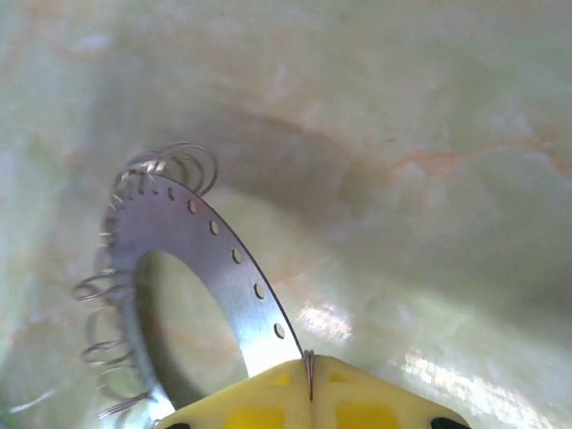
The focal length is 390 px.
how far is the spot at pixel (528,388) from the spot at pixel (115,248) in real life 17.7 cm
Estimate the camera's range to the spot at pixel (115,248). 19.1 cm
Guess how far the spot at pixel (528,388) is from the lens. 11.1 cm
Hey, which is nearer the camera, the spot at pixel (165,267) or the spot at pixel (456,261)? the spot at pixel (456,261)
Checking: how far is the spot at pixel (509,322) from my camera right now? 11.2 cm
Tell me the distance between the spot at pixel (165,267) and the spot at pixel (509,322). 14.2 cm
